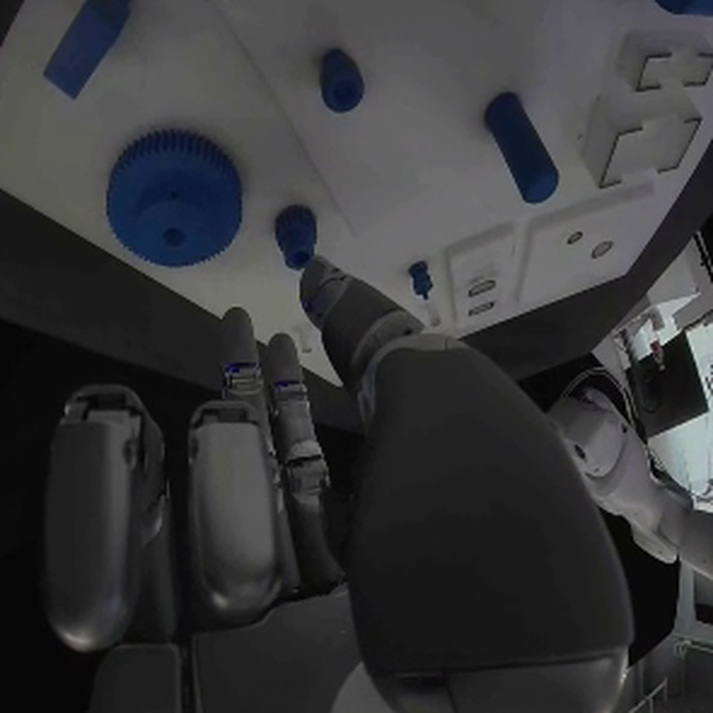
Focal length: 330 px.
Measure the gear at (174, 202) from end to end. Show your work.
Physical size ≈ 5.1 cm
Opposite edges: (174, 131), (174, 267)
Size in pixels = 267 - 131 = 136 px
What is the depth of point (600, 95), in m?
0.109
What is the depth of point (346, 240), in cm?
19.2
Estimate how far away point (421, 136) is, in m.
0.121
